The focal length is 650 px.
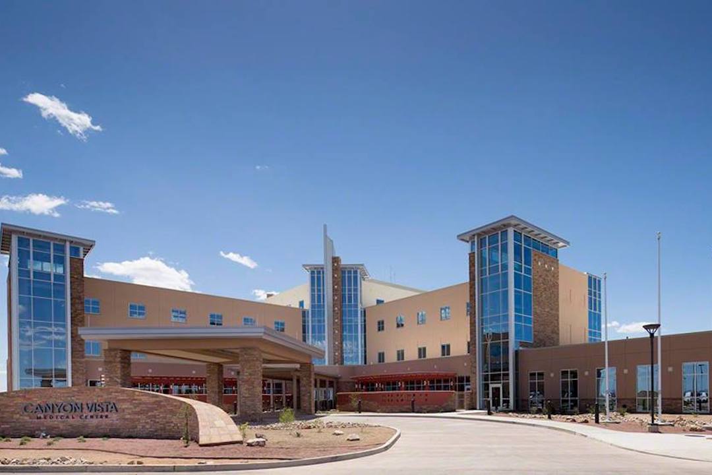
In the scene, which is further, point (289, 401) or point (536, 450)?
point (289, 401)

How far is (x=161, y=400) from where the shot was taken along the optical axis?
2355 centimetres

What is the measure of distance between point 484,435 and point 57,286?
122 ft

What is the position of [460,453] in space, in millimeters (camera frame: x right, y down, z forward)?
(3054, 6310, 19062)

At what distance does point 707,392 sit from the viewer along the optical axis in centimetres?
3675

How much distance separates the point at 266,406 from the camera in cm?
5803

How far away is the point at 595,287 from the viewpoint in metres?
63.2

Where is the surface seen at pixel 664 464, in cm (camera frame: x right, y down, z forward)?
(778, 570, 1642)

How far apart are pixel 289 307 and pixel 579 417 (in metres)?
40.6

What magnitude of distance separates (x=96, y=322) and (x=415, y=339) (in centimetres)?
3023

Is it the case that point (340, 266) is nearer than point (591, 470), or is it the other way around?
point (591, 470)

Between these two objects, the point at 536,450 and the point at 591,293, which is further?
the point at 591,293

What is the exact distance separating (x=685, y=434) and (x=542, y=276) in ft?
90.3

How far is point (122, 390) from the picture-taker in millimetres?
23953

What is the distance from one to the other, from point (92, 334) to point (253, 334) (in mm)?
8143

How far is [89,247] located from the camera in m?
53.4

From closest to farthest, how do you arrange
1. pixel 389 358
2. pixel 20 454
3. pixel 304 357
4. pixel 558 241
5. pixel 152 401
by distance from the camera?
pixel 20 454 < pixel 152 401 < pixel 304 357 < pixel 558 241 < pixel 389 358

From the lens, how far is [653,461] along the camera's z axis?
671 inches

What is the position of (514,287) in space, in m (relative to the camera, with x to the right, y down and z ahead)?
(12.01, 3.77, 49.41)

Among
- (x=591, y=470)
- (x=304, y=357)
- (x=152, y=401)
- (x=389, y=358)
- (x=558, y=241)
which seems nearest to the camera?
(x=591, y=470)

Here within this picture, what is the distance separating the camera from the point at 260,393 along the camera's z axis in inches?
1287

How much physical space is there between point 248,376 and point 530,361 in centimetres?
2402

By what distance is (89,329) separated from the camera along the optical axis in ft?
105
